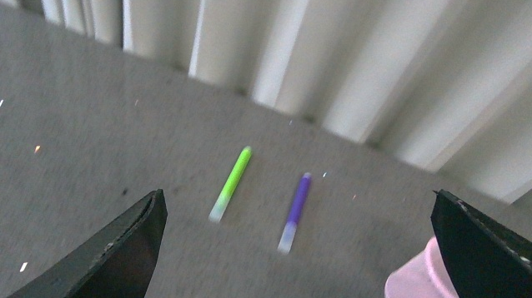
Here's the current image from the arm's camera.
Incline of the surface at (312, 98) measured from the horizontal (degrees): 88 deg
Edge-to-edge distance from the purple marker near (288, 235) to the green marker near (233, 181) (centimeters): 8 centimetres
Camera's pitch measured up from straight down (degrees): 47 deg
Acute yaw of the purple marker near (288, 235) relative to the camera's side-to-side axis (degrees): 72 deg
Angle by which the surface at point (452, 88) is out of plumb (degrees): 1 deg
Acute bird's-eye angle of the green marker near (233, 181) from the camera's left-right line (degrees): 73 deg
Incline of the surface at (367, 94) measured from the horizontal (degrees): 87 deg
